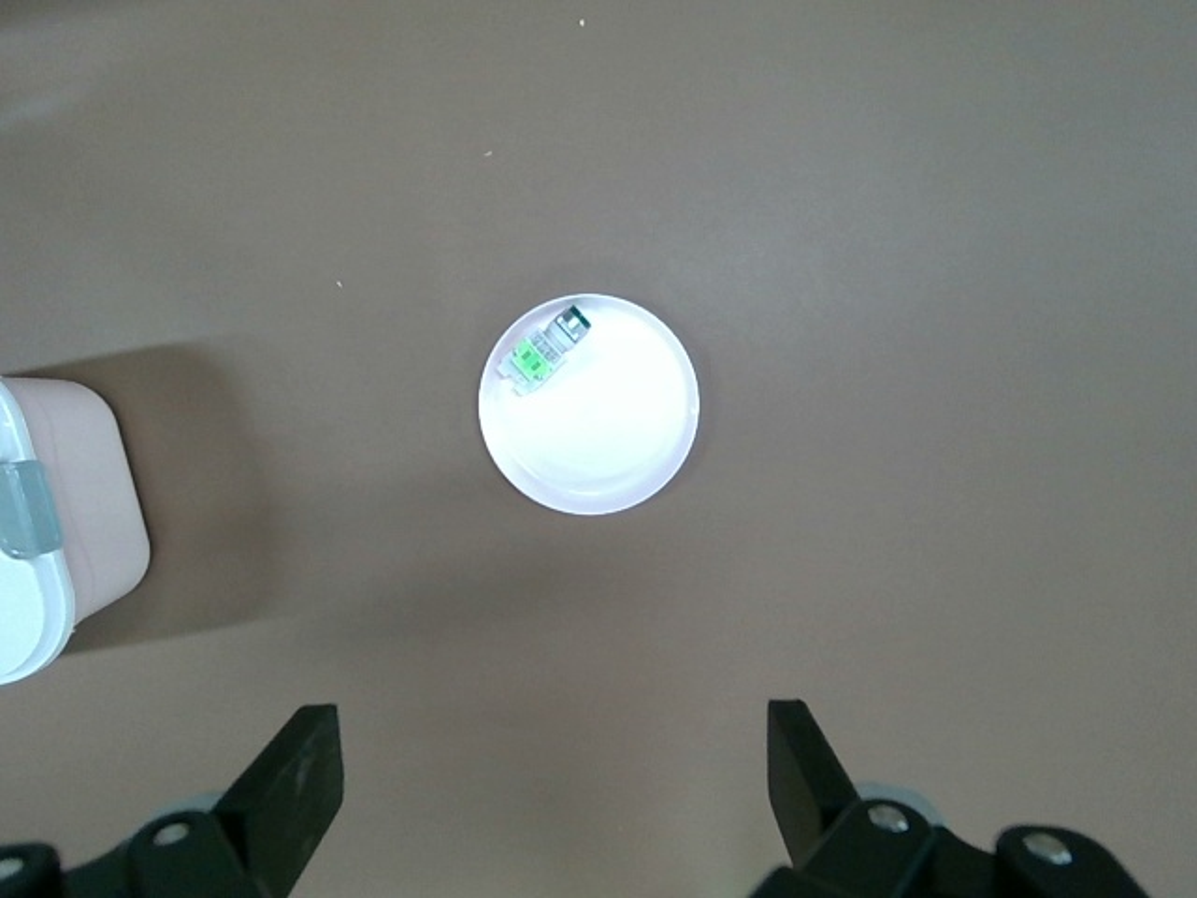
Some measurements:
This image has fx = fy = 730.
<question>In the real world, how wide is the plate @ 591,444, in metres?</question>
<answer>0.185 metres</answer>
